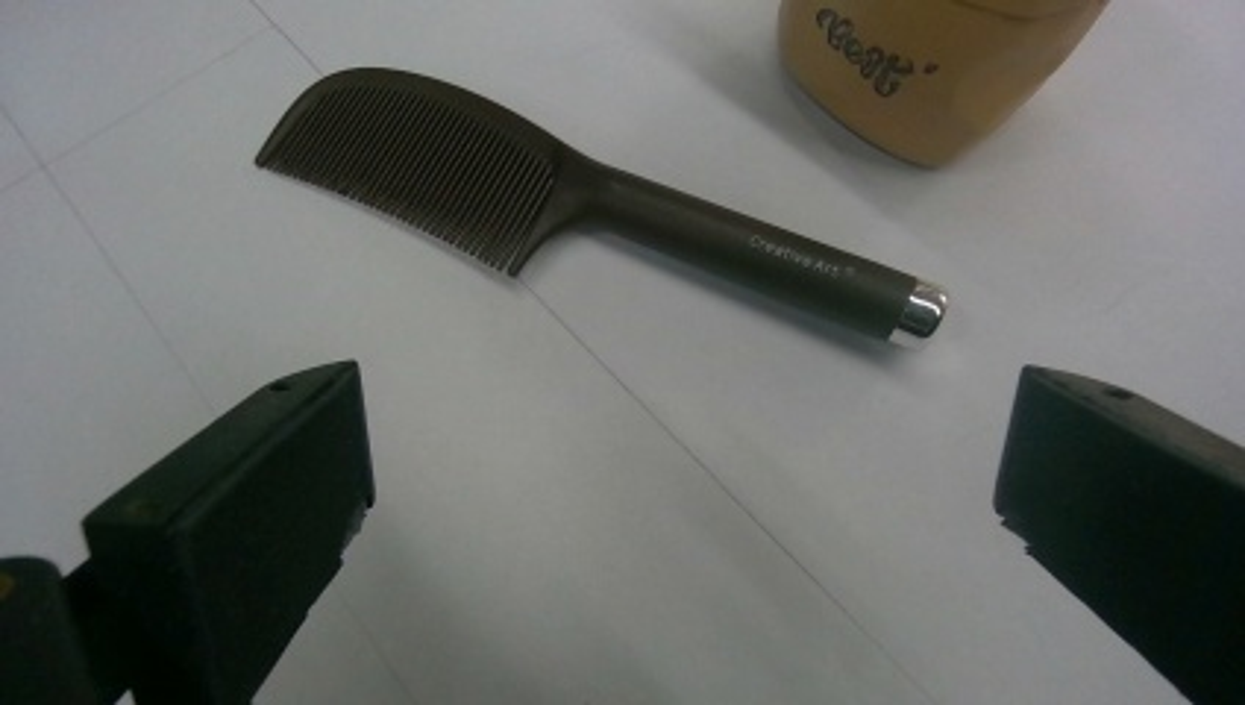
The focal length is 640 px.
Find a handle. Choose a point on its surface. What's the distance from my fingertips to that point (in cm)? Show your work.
Where the fingertips would meet: at (671, 388), depth ≈ 11.2 cm
Handle: at (811, 274), depth ≈ 17.2 cm
Forward = object depth - fingertip depth = 17.2 - 11.2 = 6.0 cm
Right of the fingertips ≈ 4.3 cm
Down from the fingertips ≈ -2.7 cm
Total distance = sqrt(forward^2 + right^2 + down^2) = sqrt(6.0^2 + 4.3^2 + (-2.7)^2) = 7.9 cm
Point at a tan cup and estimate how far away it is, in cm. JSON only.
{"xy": [917, 69], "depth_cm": 17.0}
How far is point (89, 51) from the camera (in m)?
0.23
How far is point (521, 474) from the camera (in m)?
0.17
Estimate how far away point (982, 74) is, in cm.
16.5
